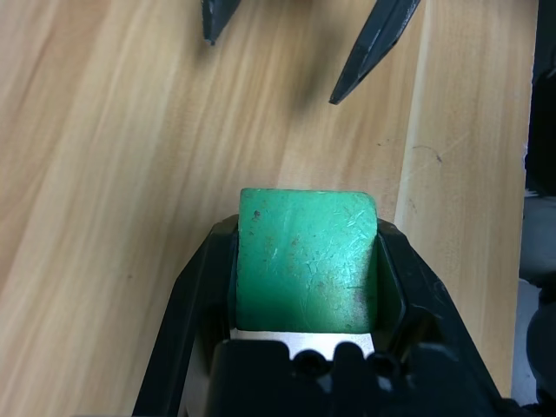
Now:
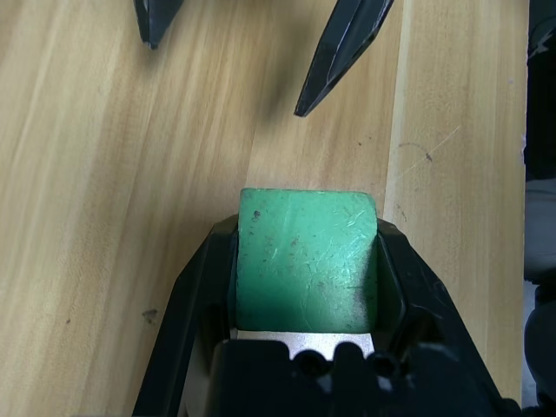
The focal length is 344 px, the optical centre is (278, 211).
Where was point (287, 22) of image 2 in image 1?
[321, 37]
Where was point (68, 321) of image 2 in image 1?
[130, 277]
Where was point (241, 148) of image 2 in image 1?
[277, 143]
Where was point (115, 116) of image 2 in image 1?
[174, 111]
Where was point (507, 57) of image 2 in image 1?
[514, 75]
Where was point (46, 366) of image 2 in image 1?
[112, 311]
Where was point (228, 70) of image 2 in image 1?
[269, 77]
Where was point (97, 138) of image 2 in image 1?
[159, 128]
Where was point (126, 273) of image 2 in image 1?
[178, 241]
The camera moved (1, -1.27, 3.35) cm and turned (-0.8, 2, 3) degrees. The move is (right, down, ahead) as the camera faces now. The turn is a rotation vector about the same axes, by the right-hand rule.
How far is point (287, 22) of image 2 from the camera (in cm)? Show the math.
Same point in image 1: (321, 37)
Lens distortion: small
With the camera's turn undone = (321, 37) rotated by (0.8, -2, -3) degrees = (300, 30)
Shift in x = 300 − 287 = 13 px
Pixels from centre = 300 − 278 = 22 px
Depth = (focal length × move right − pixels from centre × move ahead) ÷ shift = (344 × 1 − 22 × 3.35) ÷ 13 = (344 − 73.7) ÷ 13 = 270.3 ÷ 13 = 20.8 cm
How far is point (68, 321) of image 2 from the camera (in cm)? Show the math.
Same point in image 1: (130, 277)
Lens distortion: small
With the camera's turn undone = (130, 277) rotated by (0.8, -2, -3) degrees = (120, 281)
Shift in x = 120 − 68 = 52 px
Pixels from centre = 120 − 278 = -158 px
Depth = (focal length × move right − pixels from centre × move ahead) ÷ shift = (344 × 1 − (-158) × 3.35) ÷ 52 = (344 − (-529.3)) ÷ 52 = 873.3 ÷ 52 = 16.8 cm
